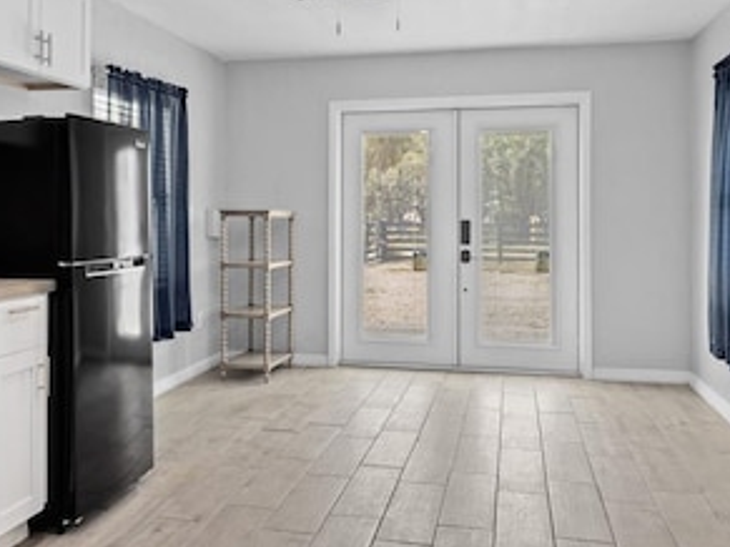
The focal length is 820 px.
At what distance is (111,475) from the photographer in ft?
11.5

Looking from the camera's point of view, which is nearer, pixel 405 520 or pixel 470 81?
pixel 405 520

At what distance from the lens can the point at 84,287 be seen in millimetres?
3274

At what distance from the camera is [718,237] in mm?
4911

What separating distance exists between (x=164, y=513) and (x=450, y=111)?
406 cm

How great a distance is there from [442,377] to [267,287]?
1495mm

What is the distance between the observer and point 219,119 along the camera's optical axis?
6671mm

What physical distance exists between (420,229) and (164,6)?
271 cm

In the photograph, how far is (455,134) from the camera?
21.3 feet

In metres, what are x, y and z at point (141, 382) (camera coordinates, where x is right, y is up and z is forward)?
(-1.04, -0.50, 3.80)

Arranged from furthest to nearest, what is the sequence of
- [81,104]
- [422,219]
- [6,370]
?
[422,219] → [81,104] → [6,370]

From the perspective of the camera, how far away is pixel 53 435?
10.6ft

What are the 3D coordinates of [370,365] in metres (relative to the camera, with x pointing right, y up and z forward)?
(0.03, -0.73, 6.75)

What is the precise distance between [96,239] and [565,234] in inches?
159

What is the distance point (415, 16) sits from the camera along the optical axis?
522 cm

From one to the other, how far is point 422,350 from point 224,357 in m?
1.59

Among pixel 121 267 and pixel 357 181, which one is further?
pixel 357 181

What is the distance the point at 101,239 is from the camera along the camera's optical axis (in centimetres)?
340

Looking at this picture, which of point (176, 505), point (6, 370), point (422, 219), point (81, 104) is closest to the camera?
point (6, 370)

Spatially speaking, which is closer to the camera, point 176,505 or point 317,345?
point 176,505

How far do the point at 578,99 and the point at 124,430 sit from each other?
4.27 metres

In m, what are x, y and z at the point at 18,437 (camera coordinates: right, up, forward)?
(-1.28, -0.60, 3.03)

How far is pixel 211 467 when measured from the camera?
160 inches
